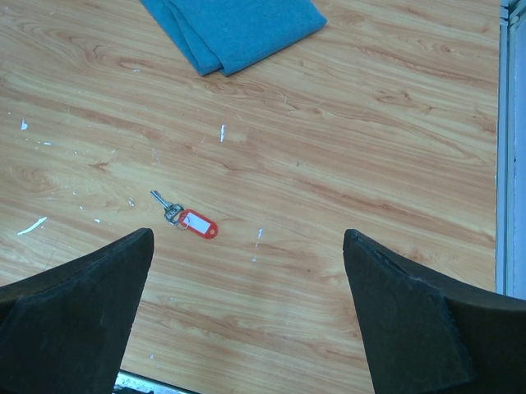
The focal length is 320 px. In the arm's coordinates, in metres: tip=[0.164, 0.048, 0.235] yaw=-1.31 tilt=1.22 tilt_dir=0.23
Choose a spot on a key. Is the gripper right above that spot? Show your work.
Key: at (173, 213)
Spot straight below the gripper: (236, 281)
Gap right in the image ≈ -0.078 m
Gap up in the image ≈ 0.079 m
Image right, in the arm's axes = (cos(yaw), sin(yaw)) = (cos(-1.31), sin(-1.31)) = (0.258, -0.966)
Image up, in the arm's axes = (-sin(yaw), cos(yaw)) = (0.966, 0.258)
Move = gap right × image right + gap up × image up = -0.078 × (0.258, -0.966) + 0.079 × (0.966, 0.258) = (0.056, 0.096) m
Goal = tip + move = (0.164, 0.048) + (0.056, 0.096) = (0.220, 0.144) m
Distance to move = √(0.056² + 0.096²) = 0.111 m
Lined up (within 0.02 m)? 0.111 ≥ 0.02, so no
